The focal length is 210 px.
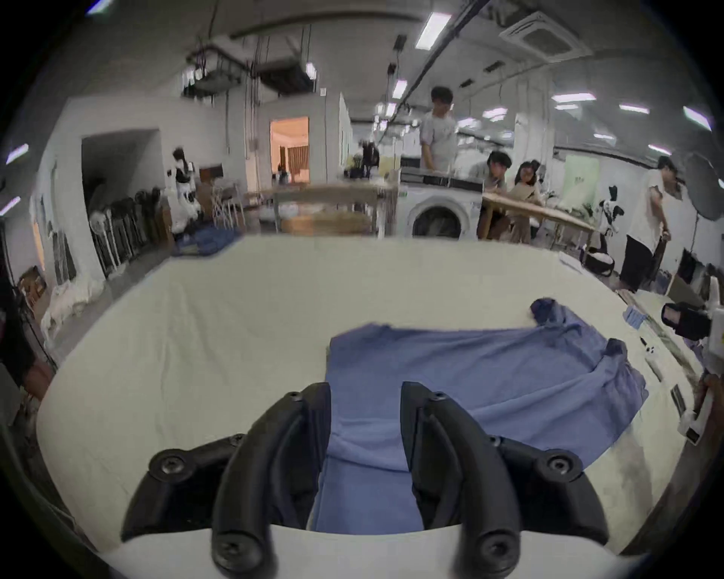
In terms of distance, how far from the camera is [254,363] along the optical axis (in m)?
0.302

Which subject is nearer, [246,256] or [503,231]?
[246,256]

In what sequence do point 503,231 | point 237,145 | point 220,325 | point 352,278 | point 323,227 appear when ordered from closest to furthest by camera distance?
point 220,325 < point 352,278 < point 323,227 < point 503,231 < point 237,145

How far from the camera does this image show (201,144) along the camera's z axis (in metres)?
3.264

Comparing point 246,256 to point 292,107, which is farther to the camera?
point 292,107

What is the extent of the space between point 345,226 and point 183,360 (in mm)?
1367

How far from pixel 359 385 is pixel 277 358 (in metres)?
0.138

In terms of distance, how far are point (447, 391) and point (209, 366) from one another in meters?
0.371

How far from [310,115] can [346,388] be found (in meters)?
6.480

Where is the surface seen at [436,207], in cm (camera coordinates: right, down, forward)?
(46.7, -52.9, 125.0)

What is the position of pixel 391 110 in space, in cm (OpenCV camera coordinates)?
(105.8, -647.8, 590.3)

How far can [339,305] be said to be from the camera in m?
0.449

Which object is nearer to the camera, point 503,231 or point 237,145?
point 503,231

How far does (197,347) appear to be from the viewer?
0.310 meters

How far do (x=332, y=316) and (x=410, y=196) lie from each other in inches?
41.98

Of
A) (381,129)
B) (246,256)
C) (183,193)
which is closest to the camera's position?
(246,256)

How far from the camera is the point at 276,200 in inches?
51.84

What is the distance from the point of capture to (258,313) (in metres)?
0.410

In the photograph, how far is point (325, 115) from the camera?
174.25 inches

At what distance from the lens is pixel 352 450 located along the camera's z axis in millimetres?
203

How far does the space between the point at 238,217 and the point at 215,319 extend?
418.9cm

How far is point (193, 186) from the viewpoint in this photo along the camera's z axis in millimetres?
2460

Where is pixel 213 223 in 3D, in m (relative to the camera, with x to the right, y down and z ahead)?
(-2.480, -1.115, 2.906)
